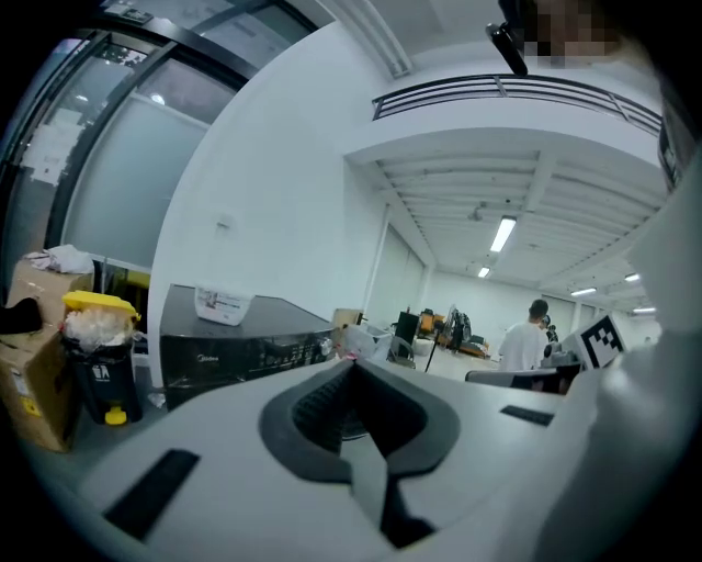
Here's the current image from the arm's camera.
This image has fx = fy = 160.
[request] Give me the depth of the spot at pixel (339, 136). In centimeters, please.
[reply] Looks like 143.8 centimeters.
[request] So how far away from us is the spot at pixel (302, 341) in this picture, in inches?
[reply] The camera is 19.0 inches from the spot at pixel (302, 341).
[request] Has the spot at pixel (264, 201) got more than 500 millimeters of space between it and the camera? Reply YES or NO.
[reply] YES.
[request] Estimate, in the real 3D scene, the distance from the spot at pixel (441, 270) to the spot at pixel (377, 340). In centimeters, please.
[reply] My estimate is 413.7 centimeters.
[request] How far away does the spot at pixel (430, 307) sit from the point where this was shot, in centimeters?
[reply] Somewhere near 491.5 centimeters.
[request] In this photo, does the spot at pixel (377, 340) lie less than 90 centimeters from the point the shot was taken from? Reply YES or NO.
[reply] NO.
